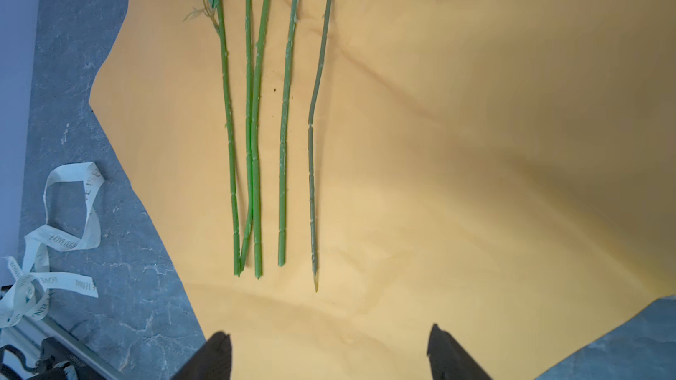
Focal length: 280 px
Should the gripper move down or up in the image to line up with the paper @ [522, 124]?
Up.
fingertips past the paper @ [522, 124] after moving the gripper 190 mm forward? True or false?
True.
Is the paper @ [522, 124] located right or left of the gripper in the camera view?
Right.
